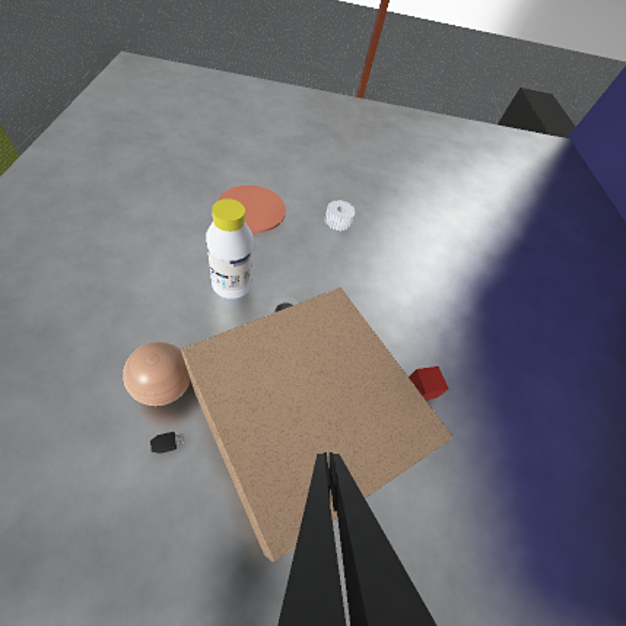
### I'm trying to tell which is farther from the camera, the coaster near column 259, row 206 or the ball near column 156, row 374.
The coaster

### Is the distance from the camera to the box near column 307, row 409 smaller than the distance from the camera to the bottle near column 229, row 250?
Yes

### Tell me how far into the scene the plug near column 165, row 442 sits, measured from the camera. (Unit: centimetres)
Roughly 27.7 cm

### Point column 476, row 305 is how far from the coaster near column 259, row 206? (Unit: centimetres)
Roughly 32.2 cm

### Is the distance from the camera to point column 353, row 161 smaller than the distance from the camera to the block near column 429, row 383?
No

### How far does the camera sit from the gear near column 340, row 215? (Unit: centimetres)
Roughly 46.7 cm

